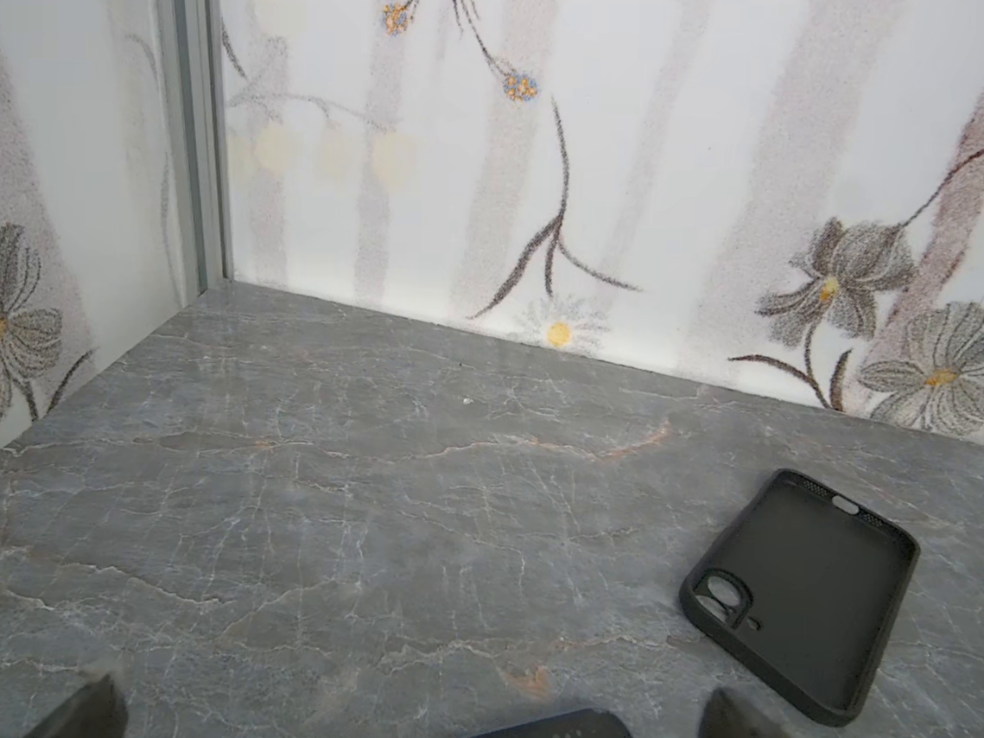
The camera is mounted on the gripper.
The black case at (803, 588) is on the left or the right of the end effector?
Right
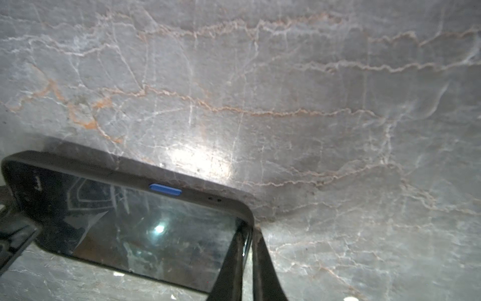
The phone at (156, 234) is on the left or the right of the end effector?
Left
